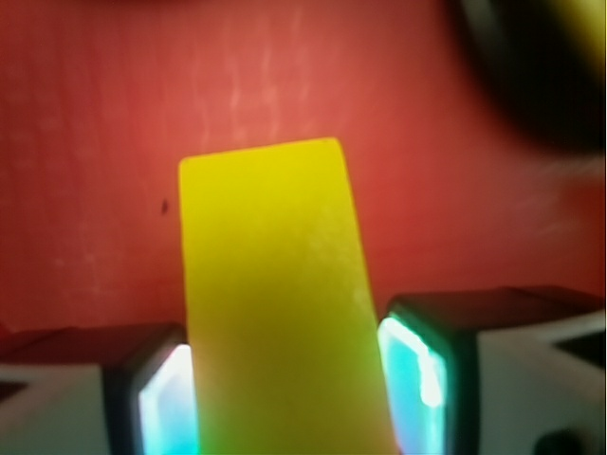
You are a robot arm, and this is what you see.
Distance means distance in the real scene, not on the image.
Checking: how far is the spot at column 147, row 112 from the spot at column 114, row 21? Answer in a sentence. distance from the spot at column 147, row 112 to the spot at column 114, row 21 is roughly 2.3 cm
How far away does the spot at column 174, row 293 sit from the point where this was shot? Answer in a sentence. As far as I can tell, the spot at column 174, row 293 is 7.9 cm from the camera.
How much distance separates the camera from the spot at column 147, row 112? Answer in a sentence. The image puts the spot at column 147, row 112 at a depth of 7.4 cm.
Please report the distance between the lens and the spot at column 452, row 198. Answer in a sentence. The spot at column 452, row 198 lies at roughly 8.0 cm from the camera.
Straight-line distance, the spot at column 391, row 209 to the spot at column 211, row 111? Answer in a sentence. The distance separating the spot at column 391, row 209 and the spot at column 211, row 111 is roughly 5.1 cm.
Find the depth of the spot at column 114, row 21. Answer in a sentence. Seen from the camera, the spot at column 114, row 21 lies at a depth of 7.0 cm.
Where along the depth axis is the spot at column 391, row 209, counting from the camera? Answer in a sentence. The spot at column 391, row 209 has a depth from the camera of 7.9 cm.
